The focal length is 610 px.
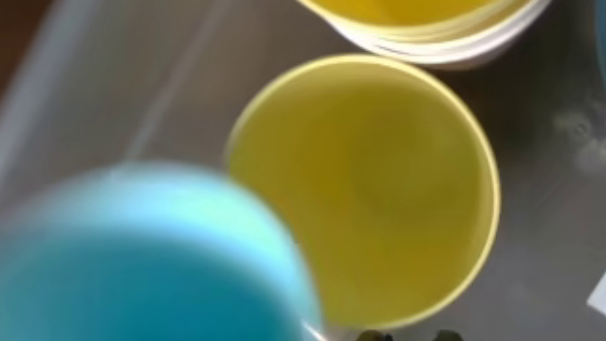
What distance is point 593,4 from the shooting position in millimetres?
226

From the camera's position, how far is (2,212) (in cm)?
32.2

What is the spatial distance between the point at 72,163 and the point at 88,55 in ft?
0.170

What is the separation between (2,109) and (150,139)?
0.080 meters

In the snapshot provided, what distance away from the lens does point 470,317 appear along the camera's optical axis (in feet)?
0.815

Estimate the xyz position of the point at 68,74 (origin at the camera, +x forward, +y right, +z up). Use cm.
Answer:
(30.8, -10.9, 4.6)

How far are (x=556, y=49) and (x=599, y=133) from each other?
0.038 meters

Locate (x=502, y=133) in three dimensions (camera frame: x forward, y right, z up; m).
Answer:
(0.241, 0.082, 0.015)

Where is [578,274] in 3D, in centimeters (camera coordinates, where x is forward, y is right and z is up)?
(23.2, 11.2, -4.2)

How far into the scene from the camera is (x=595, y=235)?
0.753 feet

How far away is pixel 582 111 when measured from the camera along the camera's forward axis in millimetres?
229

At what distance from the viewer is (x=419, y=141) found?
236 millimetres

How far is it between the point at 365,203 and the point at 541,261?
0.076 meters

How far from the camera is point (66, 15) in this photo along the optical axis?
30.8 centimetres

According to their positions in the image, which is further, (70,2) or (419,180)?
(70,2)

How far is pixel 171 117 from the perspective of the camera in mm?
291

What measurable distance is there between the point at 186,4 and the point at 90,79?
0.059 m

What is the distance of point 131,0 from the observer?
296mm

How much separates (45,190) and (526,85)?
0.753ft
